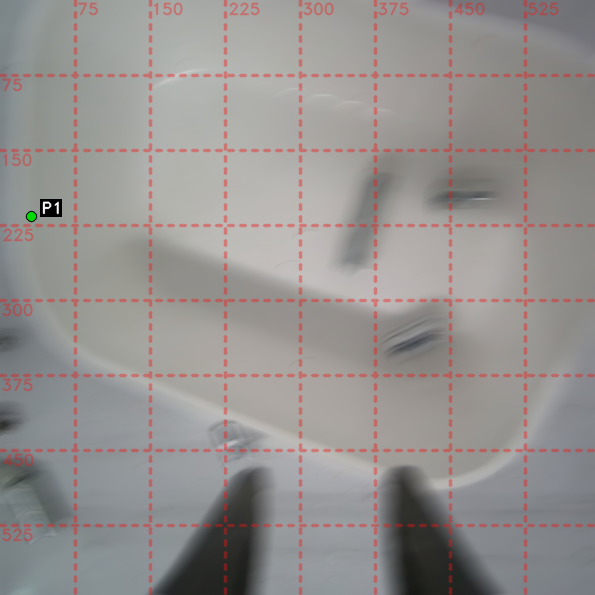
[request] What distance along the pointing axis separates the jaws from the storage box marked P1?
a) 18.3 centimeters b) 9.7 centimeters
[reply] b)
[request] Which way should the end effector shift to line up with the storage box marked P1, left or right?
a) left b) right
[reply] a)
